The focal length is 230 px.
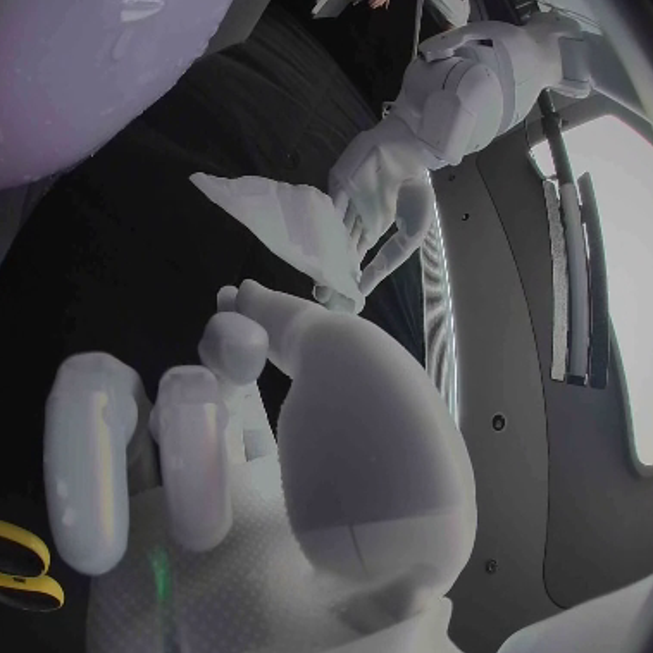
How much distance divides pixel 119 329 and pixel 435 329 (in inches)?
66.59

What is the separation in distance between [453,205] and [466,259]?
549 millimetres

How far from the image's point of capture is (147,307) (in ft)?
1.392

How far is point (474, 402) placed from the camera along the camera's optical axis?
4.068 ft

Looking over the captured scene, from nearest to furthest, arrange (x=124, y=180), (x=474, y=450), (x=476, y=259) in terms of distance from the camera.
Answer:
(x=124, y=180) < (x=474, y=450) < (x=476, y=259)

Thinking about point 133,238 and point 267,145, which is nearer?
point 133,238

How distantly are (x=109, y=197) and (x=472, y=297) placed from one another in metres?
1.925

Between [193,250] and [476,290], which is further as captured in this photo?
[476,290]

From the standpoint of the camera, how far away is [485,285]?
1458 mm

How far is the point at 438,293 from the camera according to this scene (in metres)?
1.677

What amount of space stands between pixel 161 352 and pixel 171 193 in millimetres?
353

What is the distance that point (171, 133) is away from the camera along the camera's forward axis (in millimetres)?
519

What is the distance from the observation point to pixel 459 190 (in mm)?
1916

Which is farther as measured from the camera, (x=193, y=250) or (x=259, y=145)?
(x=259, y=145)

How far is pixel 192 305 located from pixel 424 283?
169.5 centimetres

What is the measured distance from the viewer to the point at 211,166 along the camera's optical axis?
605 millimetres

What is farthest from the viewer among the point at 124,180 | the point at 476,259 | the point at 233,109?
the point at 476,259

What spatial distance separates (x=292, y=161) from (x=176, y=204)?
545mm

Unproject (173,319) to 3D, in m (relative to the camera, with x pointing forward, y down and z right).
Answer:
(0.469, -0.019, -0.358)

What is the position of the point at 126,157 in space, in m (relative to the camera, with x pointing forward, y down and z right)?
(0.413, -0.387, -0.512)

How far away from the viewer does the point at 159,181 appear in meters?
0.481

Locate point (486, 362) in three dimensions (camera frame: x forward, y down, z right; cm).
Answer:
(127.7, 15.7, 100.4)

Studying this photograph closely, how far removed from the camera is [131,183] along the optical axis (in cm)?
42.2
